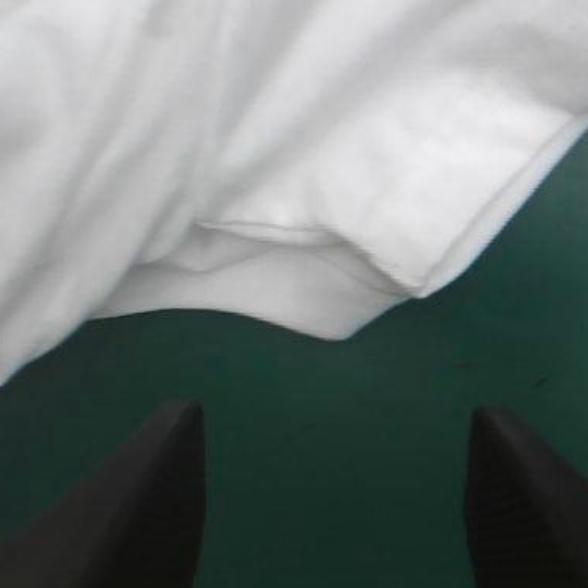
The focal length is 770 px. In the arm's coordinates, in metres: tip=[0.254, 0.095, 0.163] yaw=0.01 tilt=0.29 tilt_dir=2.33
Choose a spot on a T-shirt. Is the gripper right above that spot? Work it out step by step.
T-shirt: at (277, 122)
Spot straight below the gripper: (394, 337)
Gap right in the image ≈ -0.029 m
Gap up in the image ≈ 0.055 m
Image right, in the arm's axes = (cos(yaw), sin(yaw)) = (cos(0.01), sin(0.01)) = (1.000, 0.010)
Image up, in the arm's axes = (-sin(yaw), cos(yaw)) = (-0.010, 1.000)
Move = gap right × image right + gap up × image up = -0.029 × (1.000, 0.010) + 0.055 × (-0.010, 1.000) = (-0.030, 0.055) m
New position = tip + move = (0.254, 0.095) + (-0.030, 0.055) = (0.224, 0.150) m
Distance to move = √((-0.030)² + 0.055²) = 0.063 m
Lined up (within 0.02 m)? 0.063 ≥ 0.02, so no
